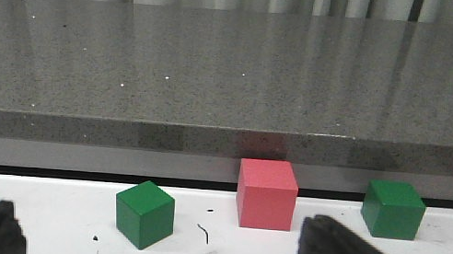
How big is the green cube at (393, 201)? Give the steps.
Real size: about 6.6 cm
Endpoints: (390, 237), (396, 182)
Size in pixels = sqrt((396 - 390)^2 + (237 - 182)^2) = 55 px
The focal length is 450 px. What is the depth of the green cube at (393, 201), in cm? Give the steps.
Distance from the camera = focal length * real size / size in pixels = 450 * 6.6 / 55 = 54.0 cm
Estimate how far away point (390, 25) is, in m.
1.062
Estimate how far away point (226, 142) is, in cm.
56.6
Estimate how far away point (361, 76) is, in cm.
73.9
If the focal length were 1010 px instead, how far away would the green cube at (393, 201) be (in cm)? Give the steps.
Distance from the camera = focal length * real size / size in pixels = 1010 * 6.6 / 55 = 121.2 cm
